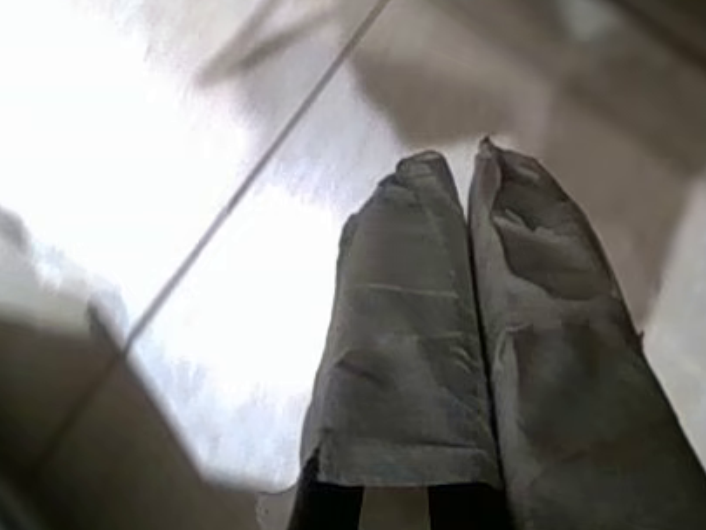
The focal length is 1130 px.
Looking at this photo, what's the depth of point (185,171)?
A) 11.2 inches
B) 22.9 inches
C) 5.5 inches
B
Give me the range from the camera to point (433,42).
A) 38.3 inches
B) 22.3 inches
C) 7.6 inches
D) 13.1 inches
B
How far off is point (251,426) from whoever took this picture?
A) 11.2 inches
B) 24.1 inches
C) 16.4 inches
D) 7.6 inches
B
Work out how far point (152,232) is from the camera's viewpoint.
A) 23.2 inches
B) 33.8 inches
A
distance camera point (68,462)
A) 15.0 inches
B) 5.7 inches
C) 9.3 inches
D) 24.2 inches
D
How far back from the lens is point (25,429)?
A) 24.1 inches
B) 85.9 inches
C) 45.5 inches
A
